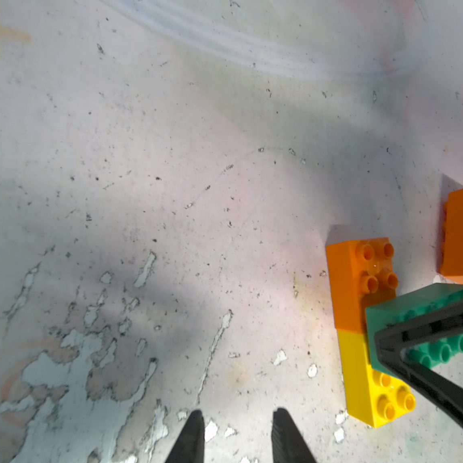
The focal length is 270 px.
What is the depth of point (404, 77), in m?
0.208
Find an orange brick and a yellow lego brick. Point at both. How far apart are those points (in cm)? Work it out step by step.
Orange brick: at (361, 276), depth ≈ 14.7 cm
Yellow lego brick: at (380, 399), depth ≈ 14.9 cm
Difference across the image ≈ 6.4 cm
Depth difference = 14.9 − 14.7 = 0.2 cm
Straight-line distance = √(difference across the image² + depth difference²) = √(6.4² + 0.2²) = 6.4 cm
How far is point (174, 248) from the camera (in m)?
0.129
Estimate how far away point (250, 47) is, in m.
0.155
